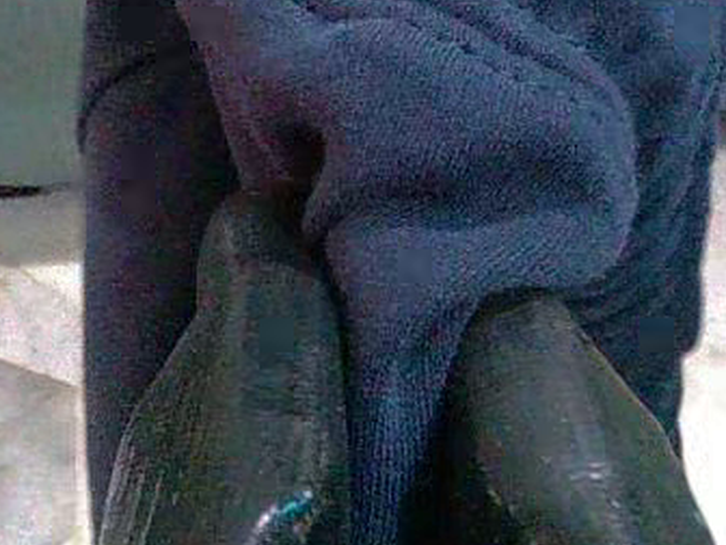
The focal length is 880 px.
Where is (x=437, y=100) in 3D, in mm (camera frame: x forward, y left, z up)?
(72, -6, 14)

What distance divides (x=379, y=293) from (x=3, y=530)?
3.191 ft

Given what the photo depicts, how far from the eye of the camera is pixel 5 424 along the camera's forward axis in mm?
1000

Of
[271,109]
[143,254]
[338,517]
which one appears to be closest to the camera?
[338,517]

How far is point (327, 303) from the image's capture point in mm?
70

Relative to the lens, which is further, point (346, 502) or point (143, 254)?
point (143, 254)

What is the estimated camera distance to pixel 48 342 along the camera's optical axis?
3.495 feet

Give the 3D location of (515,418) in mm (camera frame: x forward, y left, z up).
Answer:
(62, -10, -10)

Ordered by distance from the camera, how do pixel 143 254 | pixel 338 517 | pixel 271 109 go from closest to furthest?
pixel 338 517 < pixel 271 109 < pixel 143 254

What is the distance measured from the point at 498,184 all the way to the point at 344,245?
0.044 feet

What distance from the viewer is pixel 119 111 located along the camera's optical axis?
0.125 m

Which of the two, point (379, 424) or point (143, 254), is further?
point (143, 254)

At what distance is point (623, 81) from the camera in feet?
0.283

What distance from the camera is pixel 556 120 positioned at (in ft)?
0.237

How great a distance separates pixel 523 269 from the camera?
0.070 meters

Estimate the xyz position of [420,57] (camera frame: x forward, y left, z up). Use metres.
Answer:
(0.074, -0.005, 0.018)

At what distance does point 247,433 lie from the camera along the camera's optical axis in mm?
58

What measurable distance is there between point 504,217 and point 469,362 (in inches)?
0.50

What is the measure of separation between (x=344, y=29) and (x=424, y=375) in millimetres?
32

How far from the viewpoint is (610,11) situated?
3.27 inches

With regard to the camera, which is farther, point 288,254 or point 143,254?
point 143,254
